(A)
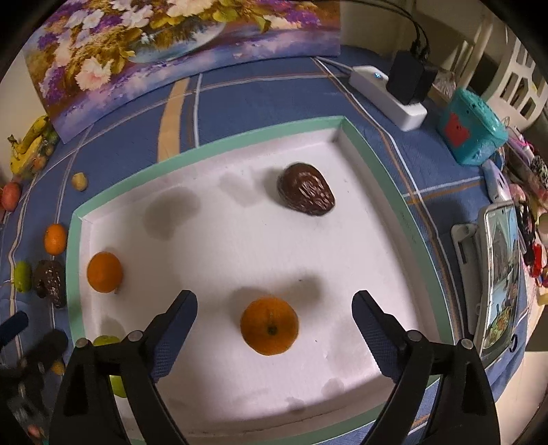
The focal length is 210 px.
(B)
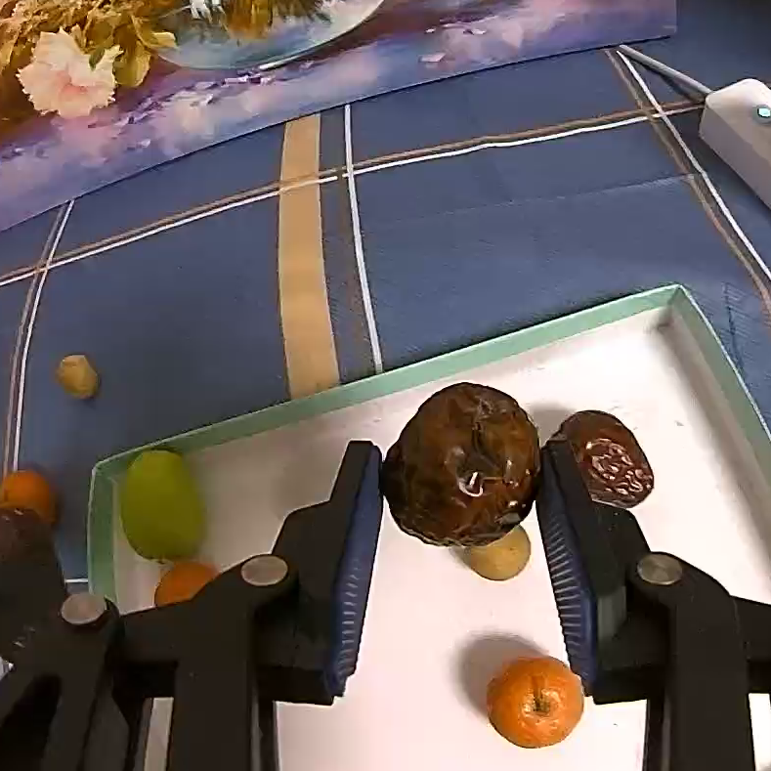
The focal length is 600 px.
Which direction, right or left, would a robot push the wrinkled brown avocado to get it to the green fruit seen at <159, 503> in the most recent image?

left

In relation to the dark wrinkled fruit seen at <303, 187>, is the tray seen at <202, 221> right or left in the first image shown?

left

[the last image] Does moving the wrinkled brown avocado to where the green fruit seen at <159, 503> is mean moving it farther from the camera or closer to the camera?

farther

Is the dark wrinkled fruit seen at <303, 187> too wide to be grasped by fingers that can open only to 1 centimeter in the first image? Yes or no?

yes

